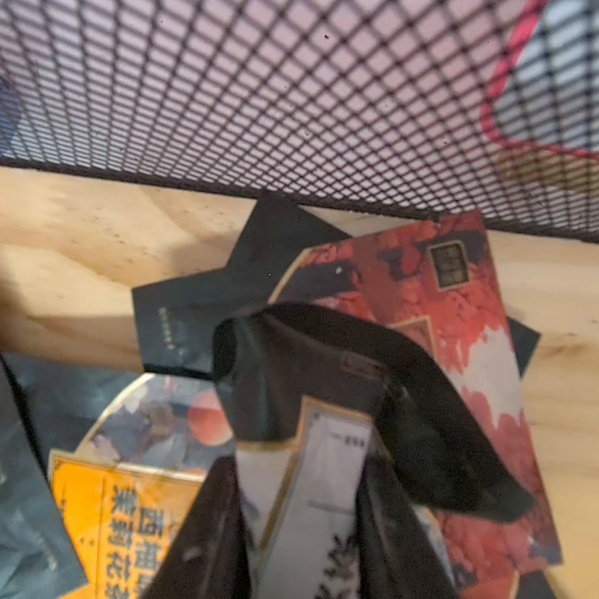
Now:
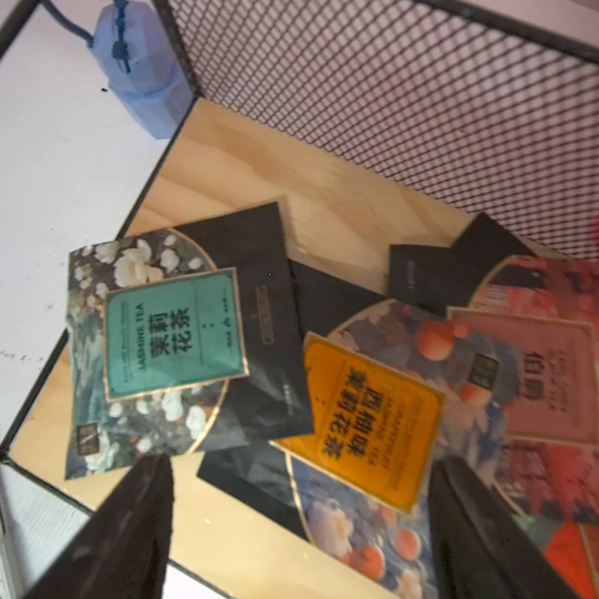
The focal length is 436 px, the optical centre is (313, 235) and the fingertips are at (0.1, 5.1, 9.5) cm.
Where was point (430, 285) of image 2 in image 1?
[195, 335]
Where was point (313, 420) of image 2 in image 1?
[84, 568]
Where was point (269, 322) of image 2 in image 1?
out of view
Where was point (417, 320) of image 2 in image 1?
[185, 395]
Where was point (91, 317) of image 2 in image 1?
out of view
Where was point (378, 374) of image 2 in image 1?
[150, 485]
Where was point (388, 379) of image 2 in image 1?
[164, 487]
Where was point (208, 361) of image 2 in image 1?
out of view
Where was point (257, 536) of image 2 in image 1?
out of view
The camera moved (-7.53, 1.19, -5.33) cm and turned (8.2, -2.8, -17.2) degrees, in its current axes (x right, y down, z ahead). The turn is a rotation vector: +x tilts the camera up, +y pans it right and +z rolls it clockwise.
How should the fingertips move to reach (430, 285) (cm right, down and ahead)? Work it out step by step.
Same point in image 1: (195, 335)
Lens distortion: small
Without the rotation = (195, 335) rotated by (-8.2, 2.8, 17.2) degrees = (179, 363)
Parallax in x = 179 - 430 = -251 px
Pixels from centre = 179 - 313 = -134 px
Depth = (focal length * move right - pixels from centre * move ahead) / parallax = (436 * (-7.53) - (-134) * (-5.33)) / (-251) = (-3283.08 - 714.22) / (-251) = -3997.3 / (-251) = 15.9 cm
Right of the camera = (x - centre x) * depth / focal length = (430 - 313) * 15.9 / 436 = 4.3 cm
Down from the camera = (y - centre y) * depth / focal length = (285 - 235) * 15.9 / 436 = 1.8 cm
Offset = (right, down, depth) - fingertips = (4.3, 1.8, 15.9) - (0.1, 5.1, 9.5) = (4.2, -3.3, 6.4) cm
If I closed now, would that point be between the fingertips? no
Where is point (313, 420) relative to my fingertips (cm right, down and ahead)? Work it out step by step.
Same point in image 1: (84, 568)
Lens distortion: small
Without the rotation = (84, 568) rotated by (-8.2, 2.8, 17.2) degrees = (-19, 573)
Parallax in x = -19 - 313 = -332 px
Pixels from centre = -19 - 313 = -332 px
Depth = (focal length * move right - pixels from centre * move ahead) / parallax = (436 * (-7.53) - (-332) * (-5.33)) / (-332) = (-3283.08 - 1769.56) / (-332) = -5052.64 / (-332) = 15.2 cm
Right of the camera ≈ 0.0 cm
Down from the camera ≈ 6.0 cm
Offset = (right, down, depth) - fingertips = (0.0, 6.0, 15.2) - (0.1, 5.1, 9.5) = (-0.1, 0.9, 5.7) cm
If I closed now, would that point be between the fingertips? no
